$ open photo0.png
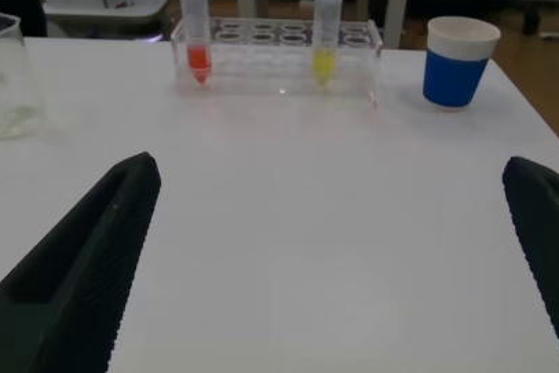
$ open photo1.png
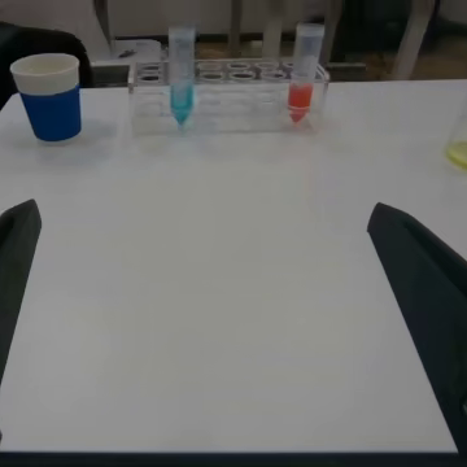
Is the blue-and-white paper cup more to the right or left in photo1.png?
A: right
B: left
B

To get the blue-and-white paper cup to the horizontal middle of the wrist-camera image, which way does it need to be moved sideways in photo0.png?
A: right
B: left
B

